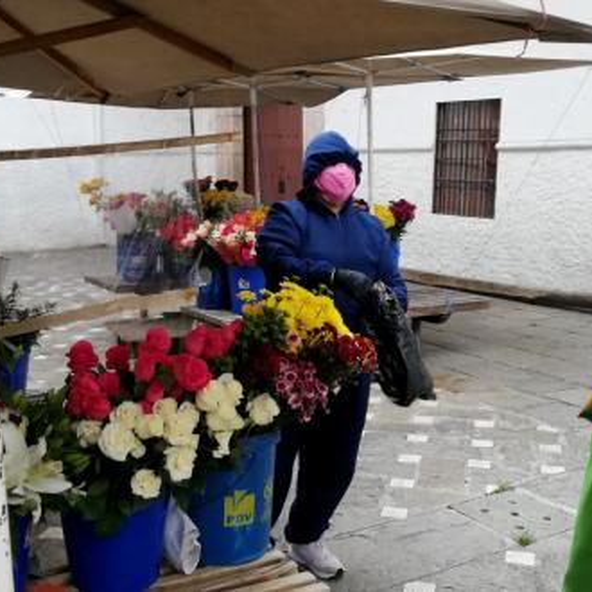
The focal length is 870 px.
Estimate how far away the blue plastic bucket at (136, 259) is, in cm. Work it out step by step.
Edges: (137, 231), (137, 287)
Physical size ≈ 18.0 cm
Size in the image = 287 - 231 = 56 px
Depth = focal length · physical size / size in the image = 870 · 18.0 / 56 = 279.6 cm
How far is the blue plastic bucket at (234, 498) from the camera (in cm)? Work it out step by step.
Edges: (243, 437), (230, 565)
Physical size ≈ 37.5 cm
Size in the image = √((243 - 230)² + (565 - 437)²) = 129 px
Depth = focal length · physical size / size in the image = 870 · 37.5 / 129 = 252.9 cm
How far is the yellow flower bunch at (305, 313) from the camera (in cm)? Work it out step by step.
Edges: (261, 295), (354, 334)
Physical size ≈ 31.2 cm
Size in the image = √((354 - 261)² + (334 - 295)²) = 101 px
Depth = focal length · physical size / size in the image = 870 · 31.2 / 101 = 268.8 cm
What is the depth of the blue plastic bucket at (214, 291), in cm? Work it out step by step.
Edges: (217, 267), (217, 310)
Physical size ≈ 27.8 cm
Size in the image = 310 - 267 = 43 px
Depth = focal length · physical size / size in the image = 870 · 27.8 / 43 = 562.5 cm
